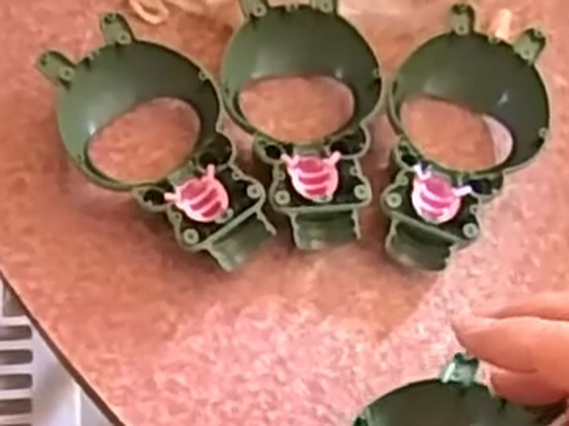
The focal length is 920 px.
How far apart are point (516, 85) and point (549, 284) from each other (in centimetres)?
7.7

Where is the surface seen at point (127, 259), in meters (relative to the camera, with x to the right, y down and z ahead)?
(-0.058, 0.017, 0.333)

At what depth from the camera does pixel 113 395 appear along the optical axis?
1.023 ft

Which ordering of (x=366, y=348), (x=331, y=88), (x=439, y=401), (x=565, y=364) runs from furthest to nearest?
(x=331, y=88) > (x=366, y=348) > (x=439, y=401) > (x=565, y=364)

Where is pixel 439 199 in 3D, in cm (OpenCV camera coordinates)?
(5.7, -0.5, 34.9)

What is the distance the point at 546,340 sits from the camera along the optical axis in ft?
0.774

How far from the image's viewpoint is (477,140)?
1.246ft

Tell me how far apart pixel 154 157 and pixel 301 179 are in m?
0.058

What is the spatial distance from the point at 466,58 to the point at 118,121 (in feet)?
0.452

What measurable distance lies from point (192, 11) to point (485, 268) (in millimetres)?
153

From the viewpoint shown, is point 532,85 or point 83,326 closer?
point 83,326

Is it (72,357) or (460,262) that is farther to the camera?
(460,262)

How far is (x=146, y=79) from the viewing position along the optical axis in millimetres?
347

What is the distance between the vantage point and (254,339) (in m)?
0.329

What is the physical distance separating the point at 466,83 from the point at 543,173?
0.154 ft

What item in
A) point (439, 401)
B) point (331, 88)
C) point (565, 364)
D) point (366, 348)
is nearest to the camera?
point (565, 364)

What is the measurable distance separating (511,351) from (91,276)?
0.154 meters

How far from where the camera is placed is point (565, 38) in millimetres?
406

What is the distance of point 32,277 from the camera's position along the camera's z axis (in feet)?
1.066

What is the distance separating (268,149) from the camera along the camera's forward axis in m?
0.345

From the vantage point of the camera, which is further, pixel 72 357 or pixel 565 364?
pixel 72 357

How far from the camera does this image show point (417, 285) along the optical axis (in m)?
0.349

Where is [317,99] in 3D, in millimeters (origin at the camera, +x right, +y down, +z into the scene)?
(13, -46, 374)
